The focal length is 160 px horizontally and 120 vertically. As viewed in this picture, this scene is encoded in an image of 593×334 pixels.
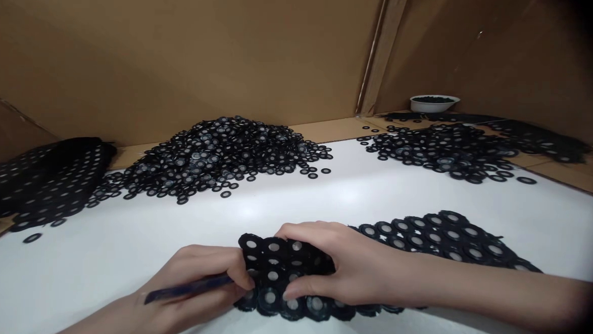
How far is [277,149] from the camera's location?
14.36 inches

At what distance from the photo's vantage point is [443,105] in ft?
1.72

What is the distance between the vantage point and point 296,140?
0.40 metres

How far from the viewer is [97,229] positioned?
53.1cm

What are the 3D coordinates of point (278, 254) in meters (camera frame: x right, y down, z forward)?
(-0.018, 0.114, 0.157)

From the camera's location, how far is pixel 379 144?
0.40 m

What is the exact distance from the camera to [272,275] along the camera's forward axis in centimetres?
16.1

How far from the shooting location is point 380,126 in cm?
49.1

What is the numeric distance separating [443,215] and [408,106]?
1.837 feet

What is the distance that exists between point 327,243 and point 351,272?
0.099 ft

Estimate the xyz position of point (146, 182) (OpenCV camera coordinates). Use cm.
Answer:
(-31.8, 4.4, 30.4)

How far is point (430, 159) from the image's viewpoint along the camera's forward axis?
335 mm

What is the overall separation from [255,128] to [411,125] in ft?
1.39

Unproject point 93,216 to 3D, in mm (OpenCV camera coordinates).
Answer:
(-790, 254, 538)

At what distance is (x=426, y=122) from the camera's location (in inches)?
19.18
